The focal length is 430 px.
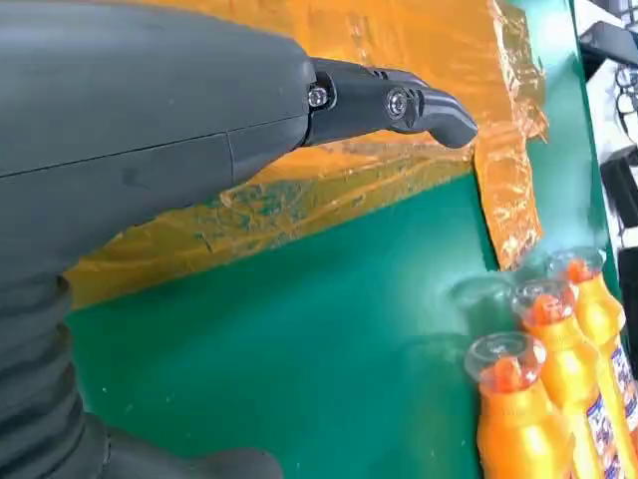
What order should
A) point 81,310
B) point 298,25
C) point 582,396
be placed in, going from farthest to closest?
point 582,396, point 298,25, point 81,310

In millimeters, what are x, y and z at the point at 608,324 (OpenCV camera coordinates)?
(292, 86, 400)

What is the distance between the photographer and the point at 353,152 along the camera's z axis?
0.26 m

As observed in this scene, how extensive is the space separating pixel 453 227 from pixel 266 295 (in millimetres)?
180

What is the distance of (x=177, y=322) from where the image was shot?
0.612ft

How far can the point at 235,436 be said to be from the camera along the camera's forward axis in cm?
19.7

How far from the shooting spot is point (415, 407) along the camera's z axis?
28.0cm

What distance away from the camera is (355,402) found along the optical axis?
0.25m

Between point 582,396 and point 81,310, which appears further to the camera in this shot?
point 582,396

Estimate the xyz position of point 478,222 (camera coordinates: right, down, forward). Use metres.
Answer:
(0.138, -0.015, 0.357)

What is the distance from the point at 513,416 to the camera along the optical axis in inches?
11.31

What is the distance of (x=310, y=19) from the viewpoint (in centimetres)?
24.4

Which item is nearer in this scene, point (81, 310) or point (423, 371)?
point (81, 310)

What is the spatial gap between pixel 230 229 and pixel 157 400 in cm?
7.9

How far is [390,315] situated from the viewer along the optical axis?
27.4 centimetres

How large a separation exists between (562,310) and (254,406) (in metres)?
0.28

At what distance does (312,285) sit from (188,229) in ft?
0.24

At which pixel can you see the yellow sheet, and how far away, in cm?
(334, 191), 25.0 cm
